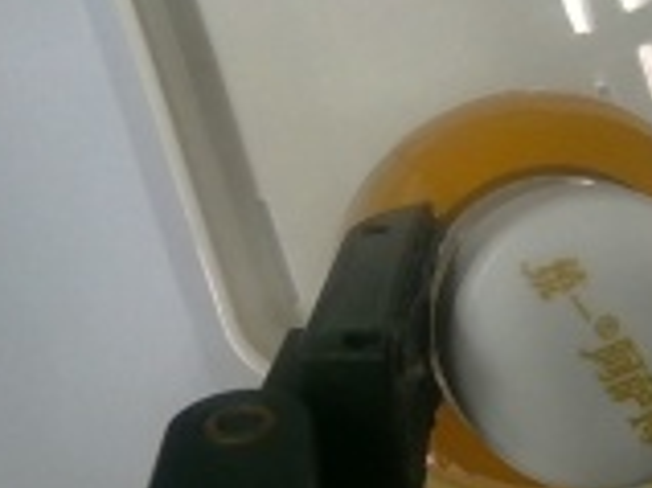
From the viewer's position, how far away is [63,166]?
0.303 m

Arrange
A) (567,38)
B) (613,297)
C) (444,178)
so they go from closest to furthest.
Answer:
(613,297)
(444,178)
(567,38)

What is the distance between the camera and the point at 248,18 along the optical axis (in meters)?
0.294

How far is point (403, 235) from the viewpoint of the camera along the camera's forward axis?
0.102 metres

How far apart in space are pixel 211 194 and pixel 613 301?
20.0 cm

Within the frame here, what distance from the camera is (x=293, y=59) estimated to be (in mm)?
293

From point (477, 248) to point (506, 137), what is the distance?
0.124ft

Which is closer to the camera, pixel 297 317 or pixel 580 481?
pixel 580 481

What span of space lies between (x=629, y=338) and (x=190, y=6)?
0.236 m

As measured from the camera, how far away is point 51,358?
30.4cm

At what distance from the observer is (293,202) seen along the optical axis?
0.292m

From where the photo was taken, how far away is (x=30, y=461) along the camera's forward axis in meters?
0.306

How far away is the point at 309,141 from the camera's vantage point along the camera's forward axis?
292 millimetres

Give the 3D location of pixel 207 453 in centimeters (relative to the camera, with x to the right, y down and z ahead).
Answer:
(-0.9, 1.6, 7.1)

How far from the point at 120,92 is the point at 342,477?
242mm

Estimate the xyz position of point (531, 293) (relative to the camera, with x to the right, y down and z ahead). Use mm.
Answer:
(21, 5, 88)

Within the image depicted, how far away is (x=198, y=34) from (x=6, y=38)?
61mm

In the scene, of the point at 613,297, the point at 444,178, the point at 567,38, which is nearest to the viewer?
the point at 613,297

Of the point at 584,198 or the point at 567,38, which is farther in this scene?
the point at 567,38

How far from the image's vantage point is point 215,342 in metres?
0.301

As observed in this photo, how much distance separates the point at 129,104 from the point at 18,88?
1.36 inches

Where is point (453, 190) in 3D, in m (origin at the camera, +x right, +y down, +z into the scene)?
(0.018, -0.008, 0.124)
